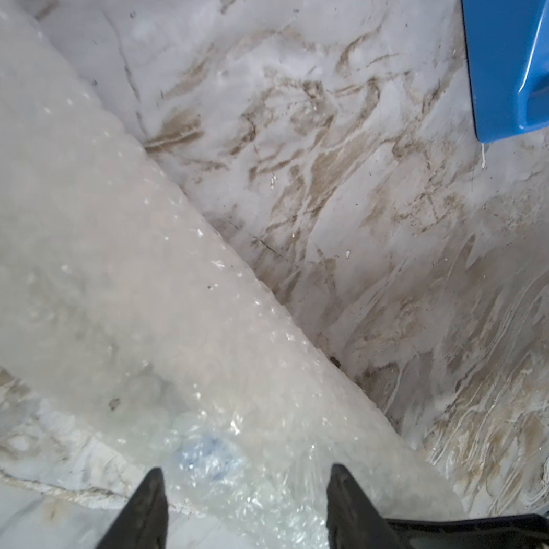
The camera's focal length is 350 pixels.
> How far do you have to raise or lower the gripper, in its own frame, to point straight at the spot @ [526, 51], in centimeters?
up 10.7
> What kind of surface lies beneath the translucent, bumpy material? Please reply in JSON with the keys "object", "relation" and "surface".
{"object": "translucent bumpy material", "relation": "on", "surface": "marble-patterned surface"}
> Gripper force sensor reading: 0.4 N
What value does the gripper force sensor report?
0.4 N
> What side-to-side motion aligns the claw with the spot @ [526, 51], in centimeters?
right 14.2
> how far till the fingertips are even with the spot @ [526, 51]
[centimeters]
14.5
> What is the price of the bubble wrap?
The photo does not show its price.
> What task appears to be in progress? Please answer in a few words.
Possibly handling or picking up packing material.
